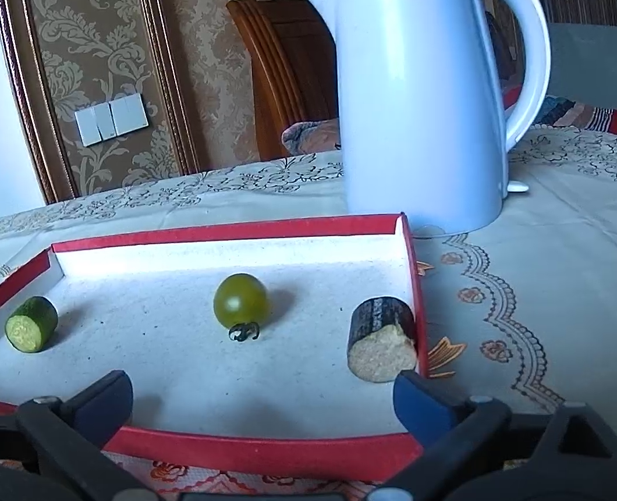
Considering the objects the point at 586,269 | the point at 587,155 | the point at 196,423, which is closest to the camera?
the point at 196,423

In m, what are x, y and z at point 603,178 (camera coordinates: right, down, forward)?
(0.348, -0.087, 0.418)

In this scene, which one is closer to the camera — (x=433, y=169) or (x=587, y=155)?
(x=433, y=169)

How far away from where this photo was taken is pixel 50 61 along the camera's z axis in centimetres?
80.3

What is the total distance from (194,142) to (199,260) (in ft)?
2.910

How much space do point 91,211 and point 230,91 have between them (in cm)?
76.7

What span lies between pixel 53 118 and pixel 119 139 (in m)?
0.181

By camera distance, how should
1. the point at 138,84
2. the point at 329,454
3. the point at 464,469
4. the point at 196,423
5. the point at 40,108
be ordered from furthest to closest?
1. the point at 138,84
2. the point at 40,108
3. the point at 196,423
4. the point at 329,454
5. the point at 464,469

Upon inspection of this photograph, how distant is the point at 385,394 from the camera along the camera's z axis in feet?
0.652

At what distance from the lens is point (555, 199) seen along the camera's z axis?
1.247 feet

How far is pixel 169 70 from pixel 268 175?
0.653m

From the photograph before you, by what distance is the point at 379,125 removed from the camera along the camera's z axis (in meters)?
0.341

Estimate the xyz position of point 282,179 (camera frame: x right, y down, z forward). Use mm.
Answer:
(-32, -89, 541)

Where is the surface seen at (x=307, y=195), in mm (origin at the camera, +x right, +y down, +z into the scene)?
(-1, -60, 473)

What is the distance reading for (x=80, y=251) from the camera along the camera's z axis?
354mm

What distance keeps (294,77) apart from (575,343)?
114.7 centimetres

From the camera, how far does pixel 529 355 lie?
0.206m

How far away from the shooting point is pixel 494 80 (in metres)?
0.329

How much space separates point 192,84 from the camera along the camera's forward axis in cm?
112.2

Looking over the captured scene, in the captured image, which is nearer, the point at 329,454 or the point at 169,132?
the point at 329,454

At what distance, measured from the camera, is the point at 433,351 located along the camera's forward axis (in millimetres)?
223

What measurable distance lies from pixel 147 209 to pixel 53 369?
0.988ft
